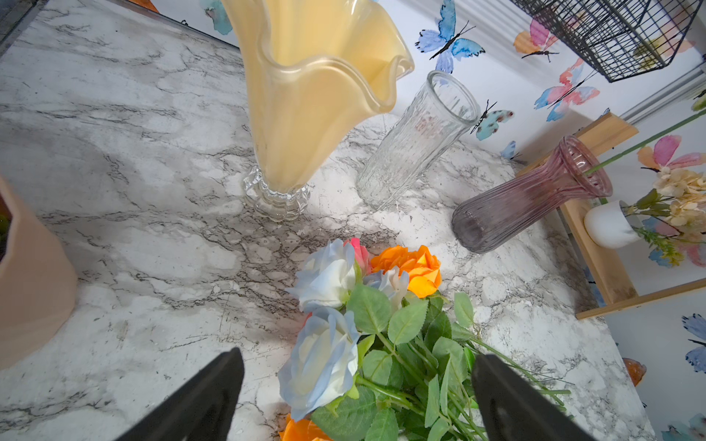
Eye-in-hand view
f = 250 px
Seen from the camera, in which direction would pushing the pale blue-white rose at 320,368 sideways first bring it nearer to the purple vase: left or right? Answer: right
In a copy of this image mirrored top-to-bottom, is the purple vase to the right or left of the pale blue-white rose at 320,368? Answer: right
